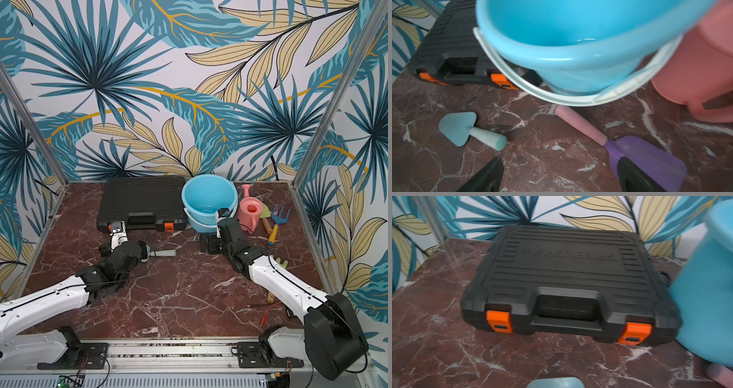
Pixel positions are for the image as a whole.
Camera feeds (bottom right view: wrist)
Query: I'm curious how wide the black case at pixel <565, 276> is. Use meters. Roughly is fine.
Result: 0.35m
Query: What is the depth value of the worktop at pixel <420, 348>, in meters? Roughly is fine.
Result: 0.29m
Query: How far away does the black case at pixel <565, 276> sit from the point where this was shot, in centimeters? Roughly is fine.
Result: 29cm
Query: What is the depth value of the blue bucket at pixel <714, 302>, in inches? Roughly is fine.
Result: 9in
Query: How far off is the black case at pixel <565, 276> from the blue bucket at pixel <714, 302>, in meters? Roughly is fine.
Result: 0.22m
